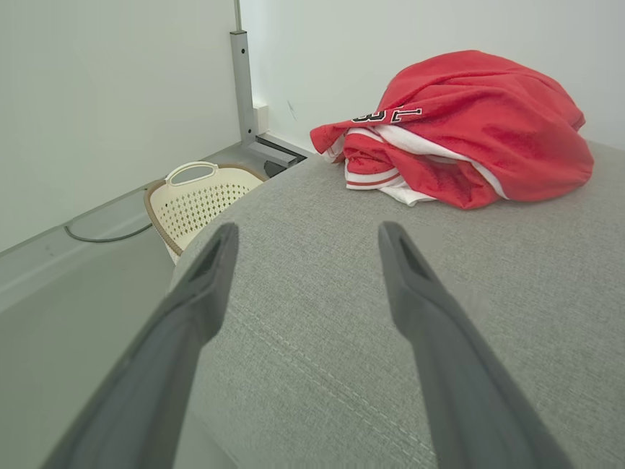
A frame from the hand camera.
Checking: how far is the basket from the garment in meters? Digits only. 0.652
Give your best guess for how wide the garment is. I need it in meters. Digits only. 0.266
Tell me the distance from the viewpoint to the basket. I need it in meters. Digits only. 0.824
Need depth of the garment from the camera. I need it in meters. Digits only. 0.290
